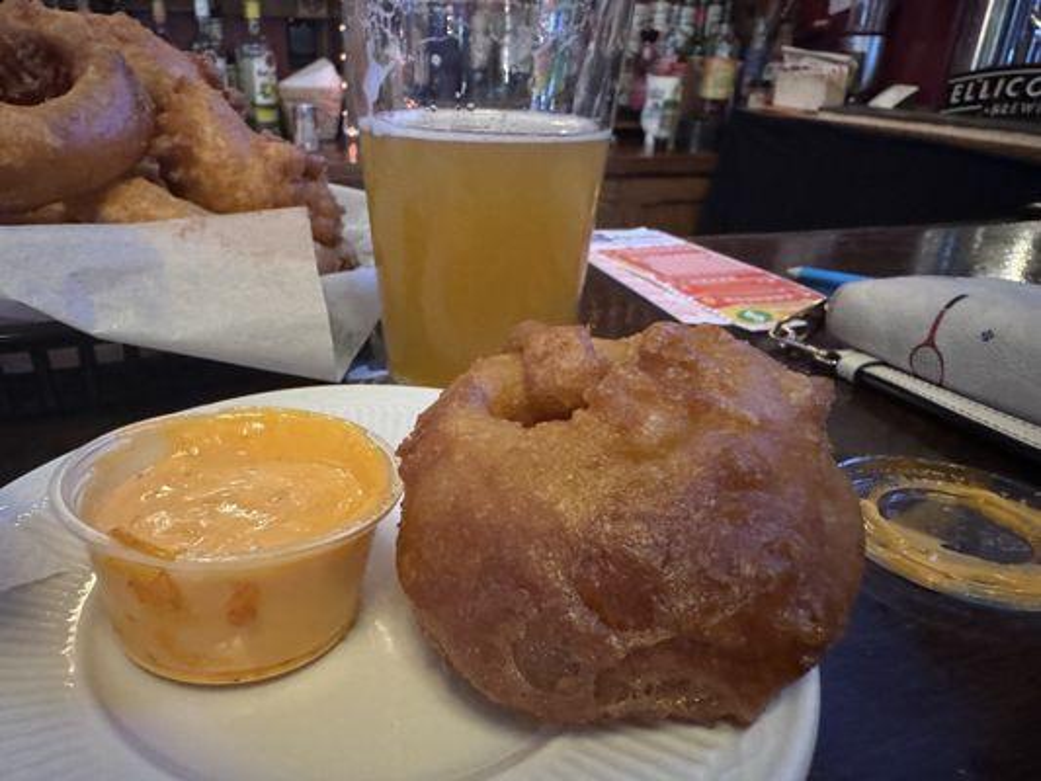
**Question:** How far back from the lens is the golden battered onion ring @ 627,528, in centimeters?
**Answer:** approximately 21.5 centimeters

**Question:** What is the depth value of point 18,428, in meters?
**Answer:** approximately 0.307 meters

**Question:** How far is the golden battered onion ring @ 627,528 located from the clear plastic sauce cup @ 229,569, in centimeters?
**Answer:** approximately 8.1 centimeters

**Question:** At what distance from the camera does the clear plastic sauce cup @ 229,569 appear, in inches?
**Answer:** approximately 9.1 inches

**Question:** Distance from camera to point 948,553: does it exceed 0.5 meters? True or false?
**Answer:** false

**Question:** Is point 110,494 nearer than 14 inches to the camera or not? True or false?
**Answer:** true

